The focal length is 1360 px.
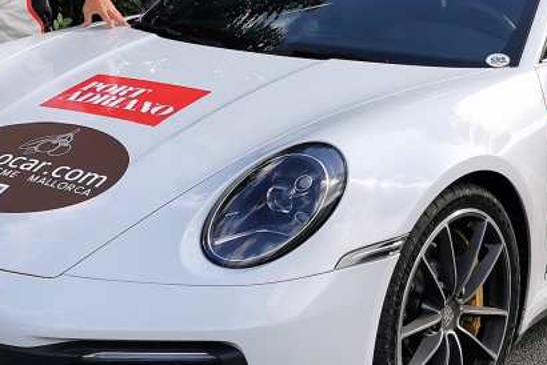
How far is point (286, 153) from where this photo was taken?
11.3ft

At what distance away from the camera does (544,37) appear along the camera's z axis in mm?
4092

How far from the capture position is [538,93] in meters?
3.93

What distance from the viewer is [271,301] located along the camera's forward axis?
10.2 feet

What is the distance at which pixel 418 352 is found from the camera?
11.7 feet

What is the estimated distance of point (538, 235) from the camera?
12.8 feet

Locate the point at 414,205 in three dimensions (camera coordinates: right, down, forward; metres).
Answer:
(0.35, 0.06, 3.39)

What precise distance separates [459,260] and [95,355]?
108 centimetres

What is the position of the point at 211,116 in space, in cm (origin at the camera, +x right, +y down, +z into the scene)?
(-17, -18, 369)

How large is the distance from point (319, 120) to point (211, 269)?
618 mm

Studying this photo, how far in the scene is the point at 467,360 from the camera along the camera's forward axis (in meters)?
3.77

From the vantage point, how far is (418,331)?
3500 mm

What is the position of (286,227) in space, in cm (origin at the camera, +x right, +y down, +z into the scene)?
(3, 11, 326)

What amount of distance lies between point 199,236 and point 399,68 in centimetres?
101

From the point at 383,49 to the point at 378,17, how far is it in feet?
0.59

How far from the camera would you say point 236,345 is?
308 centimetres

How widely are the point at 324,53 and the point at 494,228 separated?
796 millimetres
